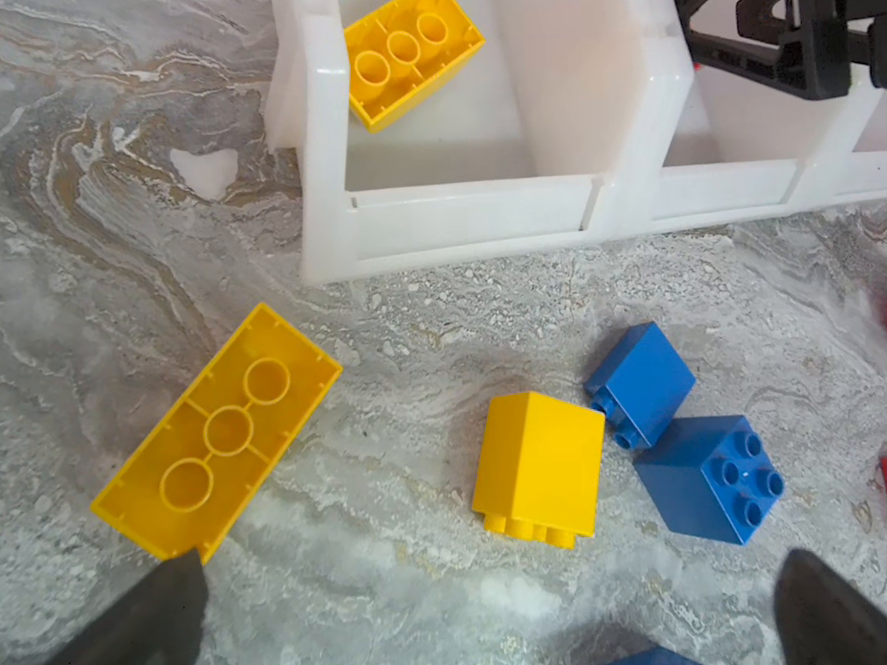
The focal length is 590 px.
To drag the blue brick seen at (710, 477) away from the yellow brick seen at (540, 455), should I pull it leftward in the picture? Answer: no
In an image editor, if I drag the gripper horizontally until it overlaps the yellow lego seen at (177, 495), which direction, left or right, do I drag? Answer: left
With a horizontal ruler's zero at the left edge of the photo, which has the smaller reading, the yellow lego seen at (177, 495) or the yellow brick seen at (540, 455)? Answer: the yellow lego
